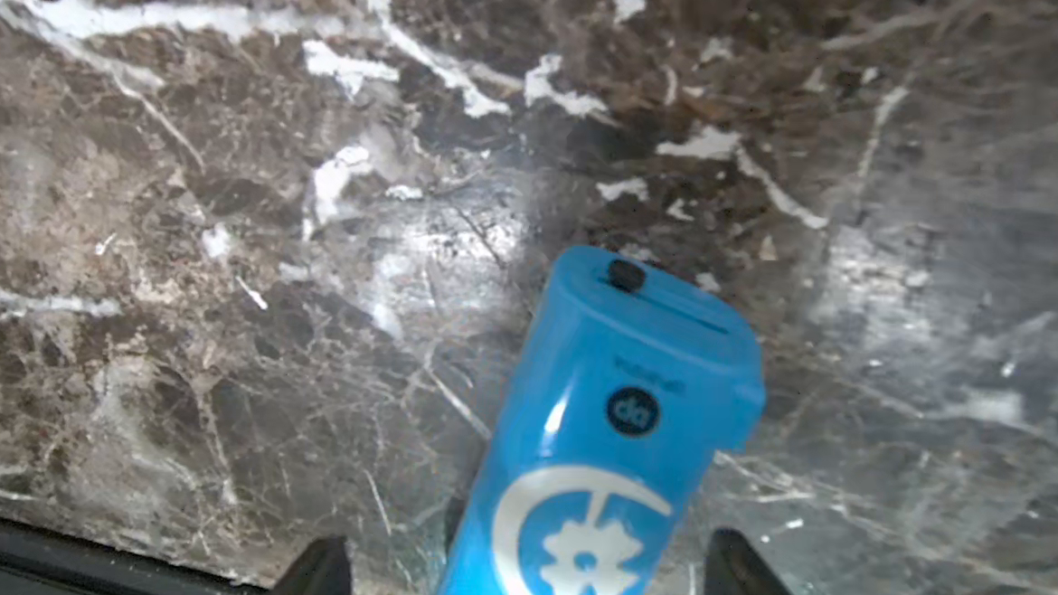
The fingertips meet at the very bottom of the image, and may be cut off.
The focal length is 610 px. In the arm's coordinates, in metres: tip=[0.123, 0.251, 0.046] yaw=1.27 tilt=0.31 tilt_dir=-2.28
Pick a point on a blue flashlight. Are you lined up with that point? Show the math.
Blue flashlight: pixel (602, 479)
Spot straight below the gripper: (539, 541)
Error right in the picture ~ 0.009 m
Error up in the picture ~ 0.012 m
Picture right, in the arm's axes = (cos(yaw), sin(yaw)) = (cos(1.27), sin(1.27)) = (0.296, 0.955)
Picture up, in the arm's axes = (-sin(yaw), cos(yaw)) = (-0.955, 0.296)
Move = error right * picture right + error up * picture up = 0.009 * (0.296, 0.955) + 0.012 * (-0.955, 0.296) = (-0.009, 0.012) m
New position = tip + move = (0.123, 0.251) + (-0.009, 0.012) = (0.114, 0.263) m
Length of the move = sqrt((-0.009)**2 + 0.012**2) = 0.015 m
Lined up (within 0.02 m)? 0.015 < 0.02, so yes
